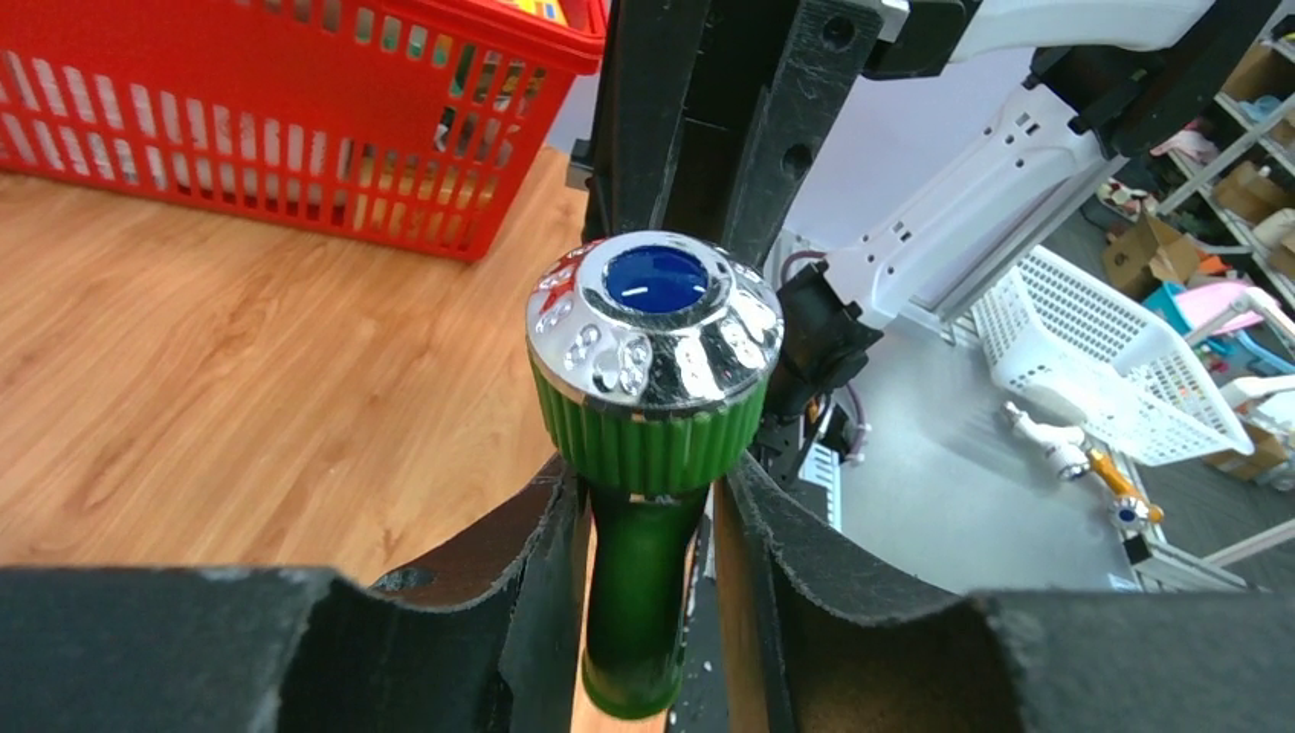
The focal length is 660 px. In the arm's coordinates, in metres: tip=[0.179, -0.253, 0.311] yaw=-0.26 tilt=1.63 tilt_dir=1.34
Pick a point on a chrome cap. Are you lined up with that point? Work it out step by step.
Chrome cap: pixel (654, 316)
Spot straight below the gripper: below the picture
Error right in the picture ≈ -0.020 m
Error up in the picture ≈ -0.015 m, ignoring height (the point only appears above the landing spot because of the viewpoint)
Picture right, in the arm's axes = (cos(yaw), sin(yaw)) = (cos(-0.26), sin(-0.26)) = (0.966, -0.257)
Picture up, in the arm's axes = (-sin(yaw), cos(yaw)) = (0.257, 0.966)
Move = error right × picture right + error up × picture up = -0.020 × (0.966, -0.257) + (-0.015) × (0.257, 0.966) = (-0.023, -0.009) m
Target = tip + move = (0.179, -0.253) + (-0.023, -0.009) = (0.156, -0.262) m
Length of the move = √((-0.023)² + (-0.009)²) = 0.025 m
Lined up (within 0.02 m)? 0.025 ≥ 0.02, so no
